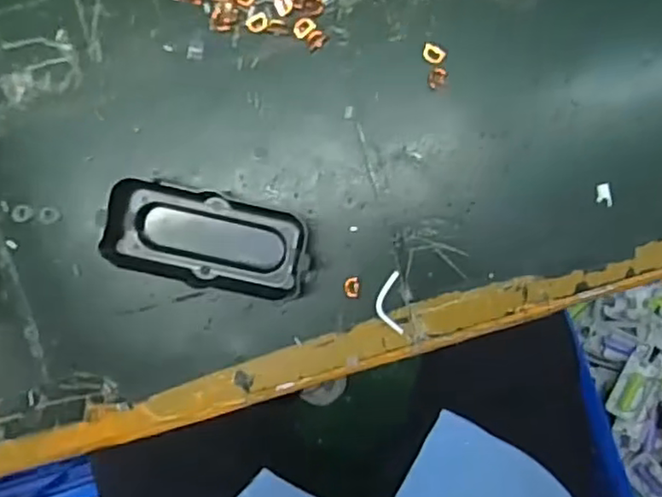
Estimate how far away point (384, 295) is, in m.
0.38
